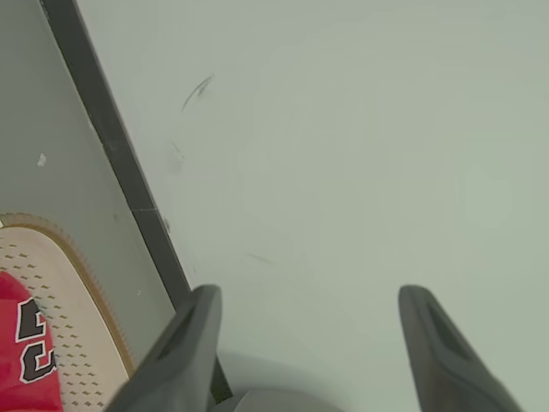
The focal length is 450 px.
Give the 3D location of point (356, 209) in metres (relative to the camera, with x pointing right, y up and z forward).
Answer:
(0.109, -0.005, 0.595)

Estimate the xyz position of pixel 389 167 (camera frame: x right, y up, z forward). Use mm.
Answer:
(143, 47, 553)

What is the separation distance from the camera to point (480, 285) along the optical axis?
590 mm

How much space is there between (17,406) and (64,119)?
0.345m

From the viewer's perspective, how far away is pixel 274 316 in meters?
0.731

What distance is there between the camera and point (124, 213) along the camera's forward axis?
2.271 ft

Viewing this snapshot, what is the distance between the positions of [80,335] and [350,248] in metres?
0.351

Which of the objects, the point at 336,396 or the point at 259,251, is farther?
the point at 336,396

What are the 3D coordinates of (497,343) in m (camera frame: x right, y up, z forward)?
(0.327, -0.201, 0.623)

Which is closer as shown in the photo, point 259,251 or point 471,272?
point 471,272

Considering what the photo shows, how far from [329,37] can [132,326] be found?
1.602 feet

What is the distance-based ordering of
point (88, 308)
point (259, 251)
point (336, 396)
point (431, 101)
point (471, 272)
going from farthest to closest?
1. point (336, 396)
2. point (259, 251)
3. point (471, 272)
4. point (431, 101)
5. point (88, 308)

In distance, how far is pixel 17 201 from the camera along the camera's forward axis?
1.717ft

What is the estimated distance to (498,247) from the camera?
1.825 ft

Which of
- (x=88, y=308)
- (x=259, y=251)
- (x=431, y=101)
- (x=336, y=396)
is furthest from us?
(x=336, y=396)

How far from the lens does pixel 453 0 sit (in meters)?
0.451

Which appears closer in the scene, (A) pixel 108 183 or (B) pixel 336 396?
(A) pixel 108 183

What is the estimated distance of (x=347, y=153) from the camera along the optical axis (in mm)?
563

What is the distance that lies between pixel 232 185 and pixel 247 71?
0.516 feet

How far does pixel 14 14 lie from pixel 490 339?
737 mm

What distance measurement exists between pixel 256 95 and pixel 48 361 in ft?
1.196

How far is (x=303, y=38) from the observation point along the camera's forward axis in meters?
0.515

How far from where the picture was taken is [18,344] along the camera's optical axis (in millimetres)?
414
